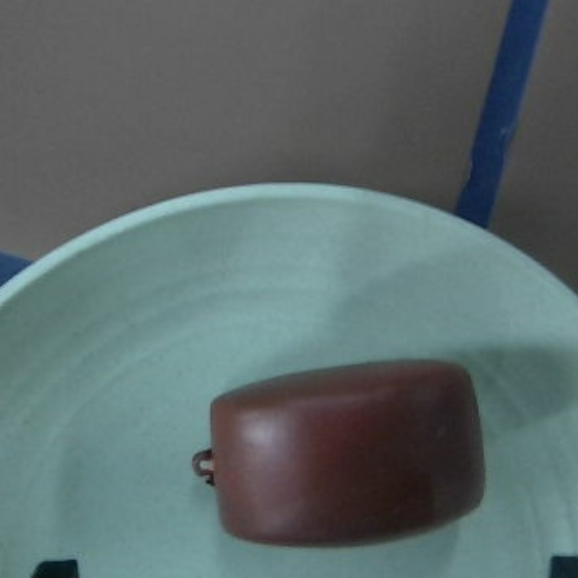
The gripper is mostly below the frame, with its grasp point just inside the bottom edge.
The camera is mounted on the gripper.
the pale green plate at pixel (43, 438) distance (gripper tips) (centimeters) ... 6.8
